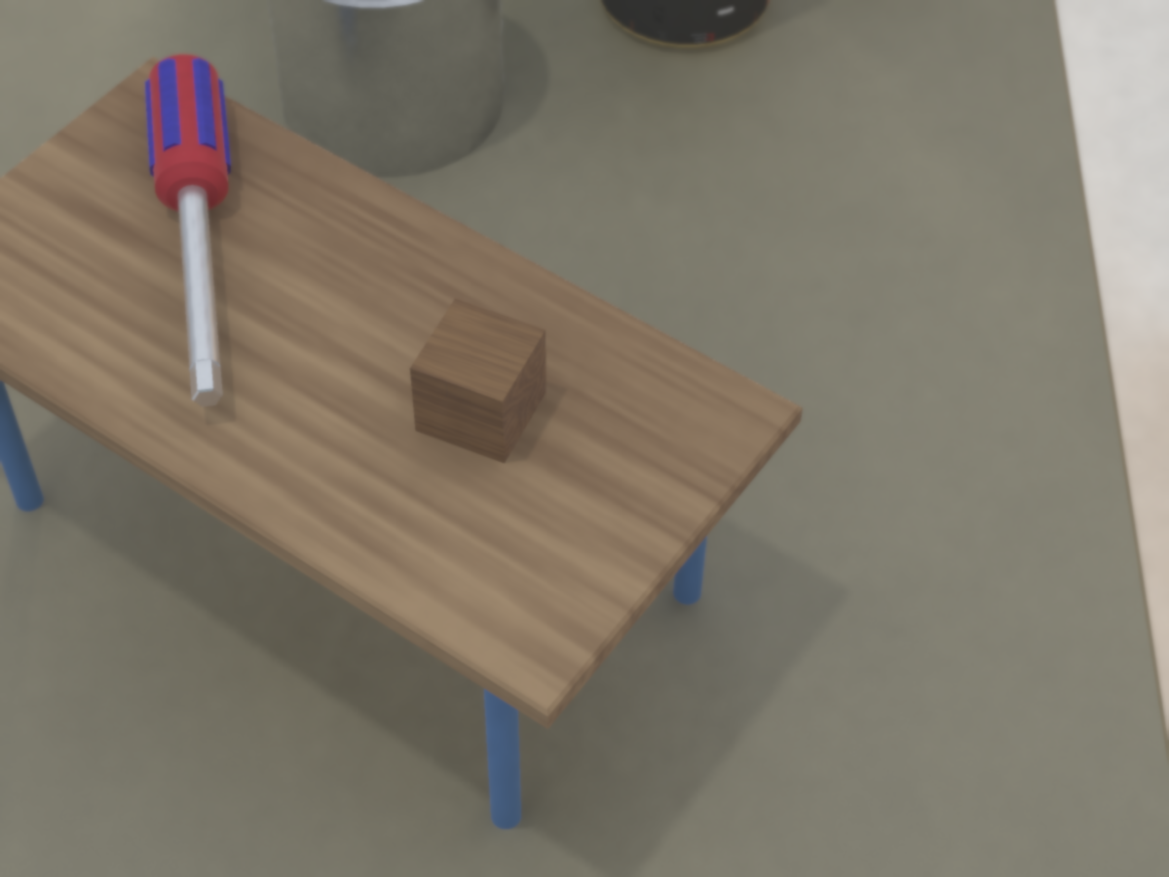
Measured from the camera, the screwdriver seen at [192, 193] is 55 cm away.
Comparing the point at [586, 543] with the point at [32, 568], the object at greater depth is the point at [32, 568].
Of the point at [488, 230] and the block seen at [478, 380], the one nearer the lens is the block seen at [478, 380].
